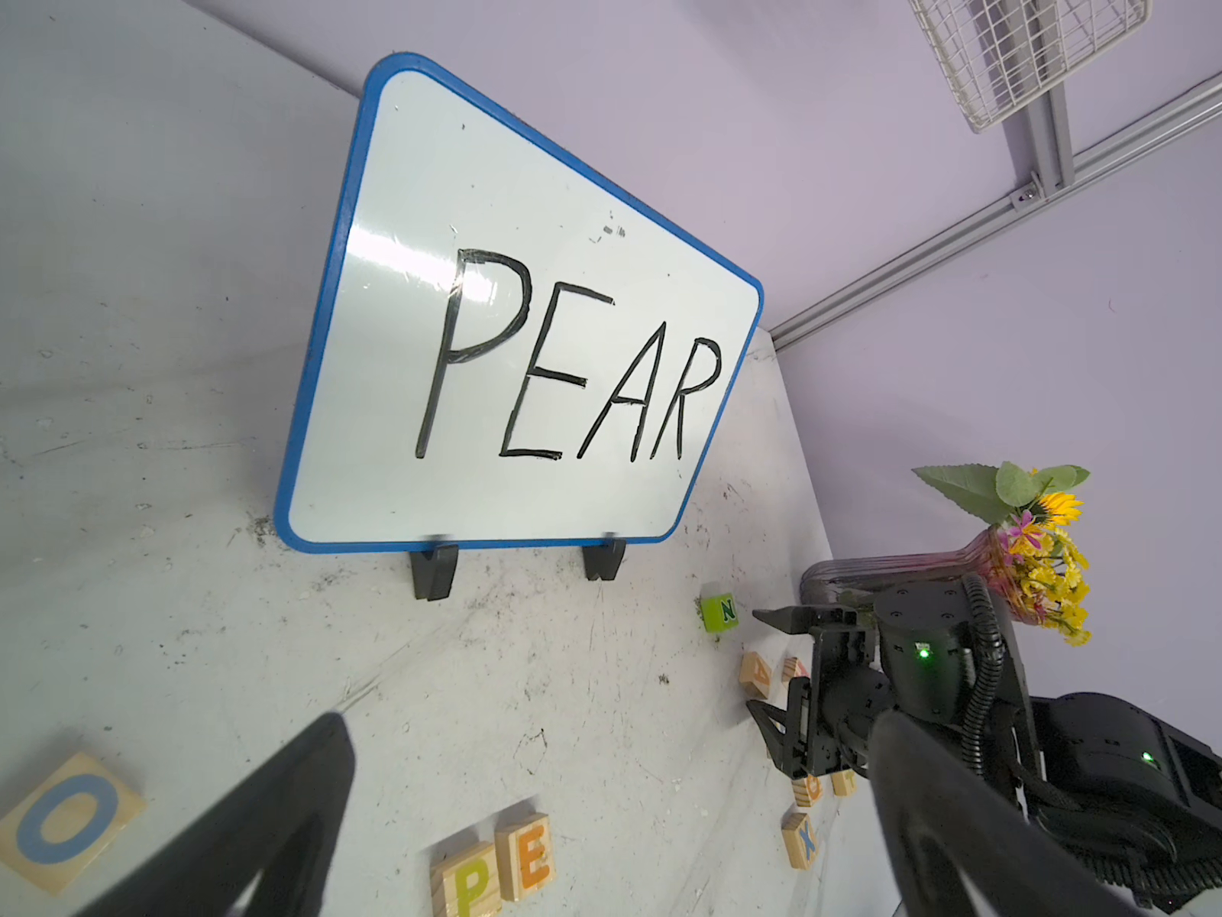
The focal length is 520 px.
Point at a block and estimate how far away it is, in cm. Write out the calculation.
Pixel: (72, 816)
Edges: (32, 792), (96, 856)
Size in pixels = sqrt((96 - 32)**2 + (856 - 792)**2) = 91 px
Real size ~ 3.0 cm
Distance = focal length * real size / size in pixels = 520 * 3.0 / 91 = 17.1 cm
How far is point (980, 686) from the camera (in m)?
0.290
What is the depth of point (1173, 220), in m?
0.590
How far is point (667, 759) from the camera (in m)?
0.397
